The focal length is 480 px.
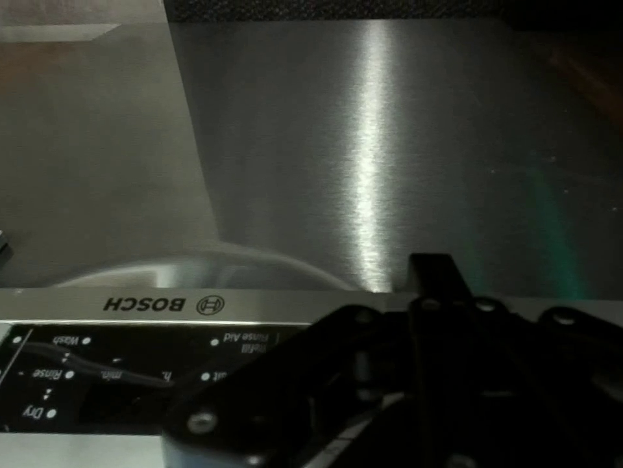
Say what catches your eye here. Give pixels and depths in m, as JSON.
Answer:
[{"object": "display", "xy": [118, 383], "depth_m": 0.179}]

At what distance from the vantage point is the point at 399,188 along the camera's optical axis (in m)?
0.310

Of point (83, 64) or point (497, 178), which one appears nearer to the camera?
point (497, 178)

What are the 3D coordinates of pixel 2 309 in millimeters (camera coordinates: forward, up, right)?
(209, -32, -129)

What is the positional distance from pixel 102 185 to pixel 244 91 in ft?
0.662

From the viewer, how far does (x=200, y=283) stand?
241mm

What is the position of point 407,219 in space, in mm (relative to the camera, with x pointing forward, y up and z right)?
(280, 9, 57)

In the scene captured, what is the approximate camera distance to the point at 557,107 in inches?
16.31

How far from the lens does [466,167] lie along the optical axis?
1.080 ft

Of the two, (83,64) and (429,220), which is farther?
(83,64)

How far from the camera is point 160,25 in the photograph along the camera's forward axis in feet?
2.525

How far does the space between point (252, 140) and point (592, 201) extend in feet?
0.813

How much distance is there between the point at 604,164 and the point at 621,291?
5.55 inches

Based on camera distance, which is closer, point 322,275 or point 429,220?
point 322,275

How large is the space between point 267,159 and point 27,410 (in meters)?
0.224

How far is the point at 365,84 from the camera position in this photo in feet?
1.591

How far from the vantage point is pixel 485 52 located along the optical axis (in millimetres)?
571

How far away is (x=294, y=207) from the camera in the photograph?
29.7cm
